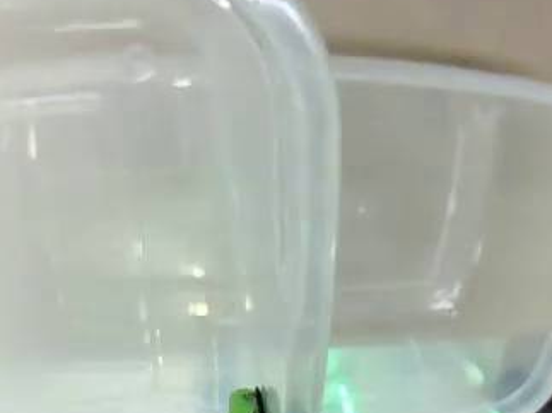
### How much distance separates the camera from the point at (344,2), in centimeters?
33.9 cm or so.

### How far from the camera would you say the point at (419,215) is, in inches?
I'd say 15.7 in.

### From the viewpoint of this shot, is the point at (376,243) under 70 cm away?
Yes

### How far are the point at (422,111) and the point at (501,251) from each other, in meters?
roughly 0.126 m

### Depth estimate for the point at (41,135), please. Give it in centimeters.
I'd estimate 31.2 cm.

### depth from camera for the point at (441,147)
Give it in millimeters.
381 mm from the camera.

